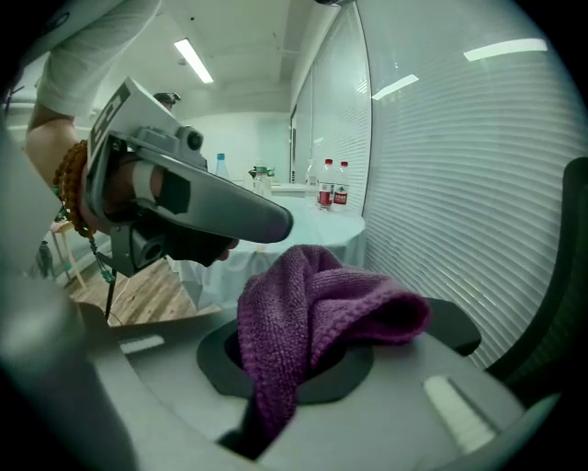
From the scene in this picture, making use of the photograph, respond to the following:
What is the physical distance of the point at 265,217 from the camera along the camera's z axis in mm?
77

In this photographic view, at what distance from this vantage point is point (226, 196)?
0.066 meters

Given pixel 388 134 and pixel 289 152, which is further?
pixel 289 152

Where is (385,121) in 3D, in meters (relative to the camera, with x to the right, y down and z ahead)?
(0.434, -0.519, 0.464)

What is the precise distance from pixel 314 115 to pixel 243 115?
269.6 centimetres

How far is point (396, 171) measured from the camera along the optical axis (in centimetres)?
47.3

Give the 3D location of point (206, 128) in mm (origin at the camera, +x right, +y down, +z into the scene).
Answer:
(-2272, -2806, 2801)

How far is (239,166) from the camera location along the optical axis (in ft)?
10.881

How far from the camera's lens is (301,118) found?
6.337 feet

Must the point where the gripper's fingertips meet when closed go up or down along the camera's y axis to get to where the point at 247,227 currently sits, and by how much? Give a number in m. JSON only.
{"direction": "up", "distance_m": 0.057}

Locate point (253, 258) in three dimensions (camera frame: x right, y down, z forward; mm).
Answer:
(-76, 49, 264)

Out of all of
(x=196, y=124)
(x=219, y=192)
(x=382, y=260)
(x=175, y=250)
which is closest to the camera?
(x=219, y=192)

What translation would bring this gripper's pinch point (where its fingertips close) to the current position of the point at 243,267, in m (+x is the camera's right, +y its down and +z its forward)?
(-0.089, 0.013, 0.155)

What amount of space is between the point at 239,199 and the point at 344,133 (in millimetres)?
1099

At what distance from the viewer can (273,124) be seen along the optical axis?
3.023 metres

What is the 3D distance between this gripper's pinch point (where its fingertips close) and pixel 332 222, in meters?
0.400

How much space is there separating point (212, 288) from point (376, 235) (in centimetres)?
70.6

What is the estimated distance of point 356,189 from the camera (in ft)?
2.482

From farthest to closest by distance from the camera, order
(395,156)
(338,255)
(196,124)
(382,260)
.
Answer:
(196,124)
(382,260)
(395,156)
(338,255)

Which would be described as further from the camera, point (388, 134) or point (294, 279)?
point (388, 134)

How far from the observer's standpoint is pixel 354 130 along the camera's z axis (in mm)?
700

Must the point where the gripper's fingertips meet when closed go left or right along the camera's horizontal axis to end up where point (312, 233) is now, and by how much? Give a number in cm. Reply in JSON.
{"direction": "right", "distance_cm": 6.4}

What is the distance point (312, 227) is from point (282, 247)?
15.3 cm

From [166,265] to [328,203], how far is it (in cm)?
164.1

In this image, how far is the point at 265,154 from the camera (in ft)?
10.781

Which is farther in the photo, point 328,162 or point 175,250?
point 328,162

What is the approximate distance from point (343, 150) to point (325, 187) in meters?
0.535
